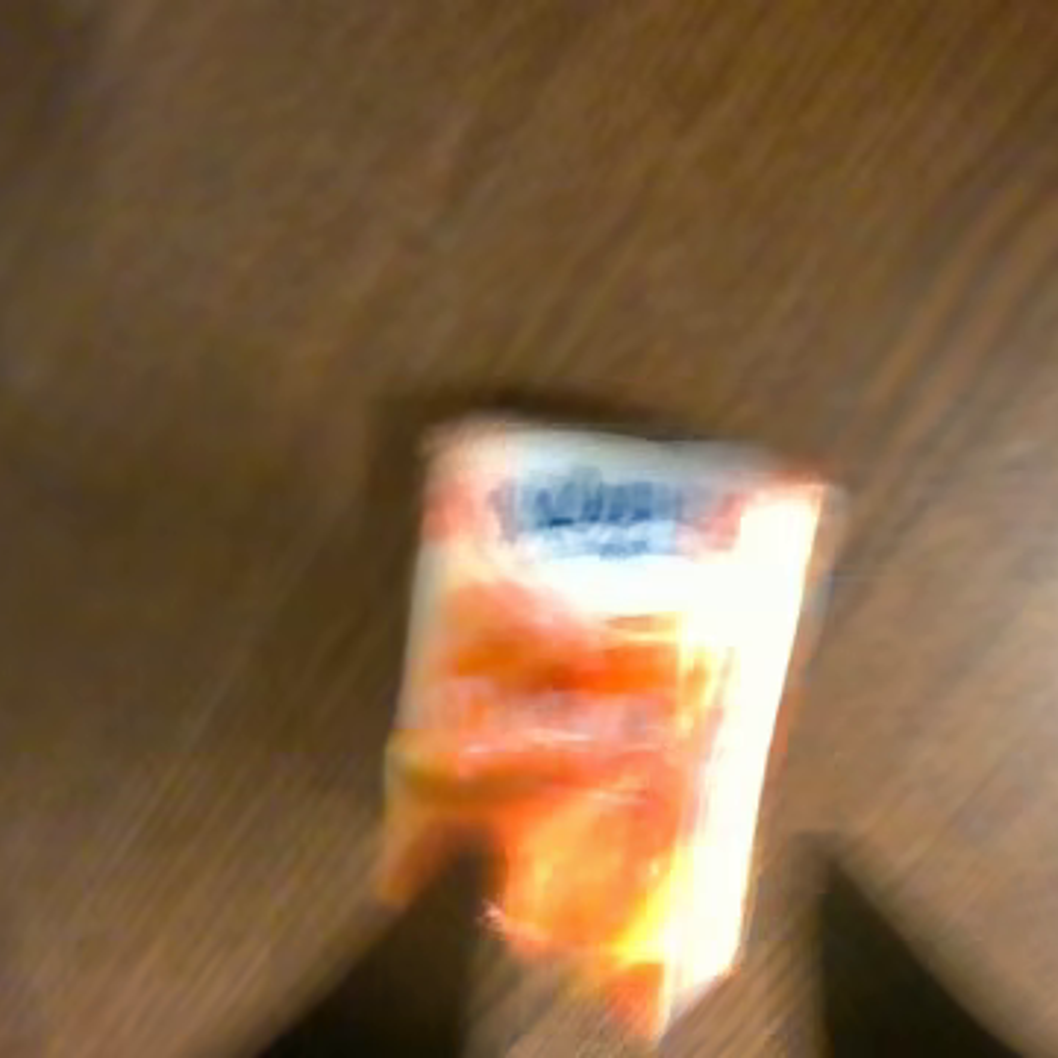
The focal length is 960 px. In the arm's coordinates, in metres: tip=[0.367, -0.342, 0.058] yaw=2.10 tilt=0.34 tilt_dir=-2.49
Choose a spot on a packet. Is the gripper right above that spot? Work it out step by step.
Packet: pixel (624, 553)
Spot straight below the gripper: (650, 755)
Error right in the picture: about -0.004 m
Error up in the picture: about 0.028 m
Picture right, in the arm's axes = (cos(yaw), sin(yaw)) = (cos(2.10), sin(2.10)) = (-0.505, 0.863)
Picture up, in the arm's axes = (-sin(yaw), cos(yaw)) = (-0.863, -0.505)
Move = error right * picture right + error up * picture up = -0.004 * (-0.505, 0.863) + 0.028 * (-0.863, -0.505) = (-0.022, -0.018) m
Target = tip + move = (0.367, -0.342) + (-0.022, -0.018) = (0.345, -0.360) m
Distance to move = sqrt((-0.022)^2 + (-0.018)^2) = 0.028 m
Lined up (within 0.02 m)? 0.028 >= 0.02, so no
